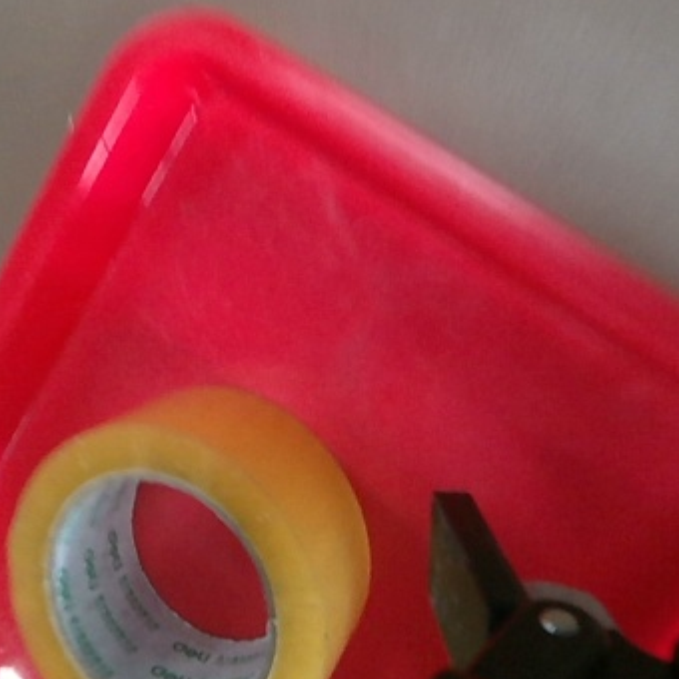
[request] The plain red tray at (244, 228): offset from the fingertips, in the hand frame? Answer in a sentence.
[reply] Shift 0.6 cm to the right, 4.6 cm up and 11.7 cm forward.
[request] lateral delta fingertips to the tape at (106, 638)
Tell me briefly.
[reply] Maybe 4.2 cm to the left.
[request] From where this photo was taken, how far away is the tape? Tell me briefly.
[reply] 26.7 cm from the camera.
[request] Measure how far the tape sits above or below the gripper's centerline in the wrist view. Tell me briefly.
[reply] The tape is 9.5 cm down.
